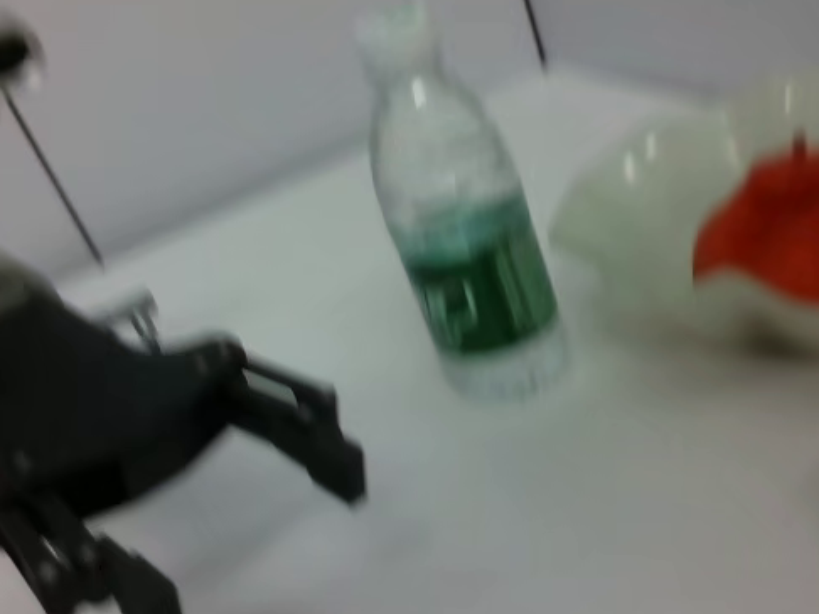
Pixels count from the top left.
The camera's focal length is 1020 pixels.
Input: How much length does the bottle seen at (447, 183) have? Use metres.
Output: 0.172 metres
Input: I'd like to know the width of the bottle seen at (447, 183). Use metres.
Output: 0.057 metres
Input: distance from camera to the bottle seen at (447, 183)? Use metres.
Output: 0.400 metres
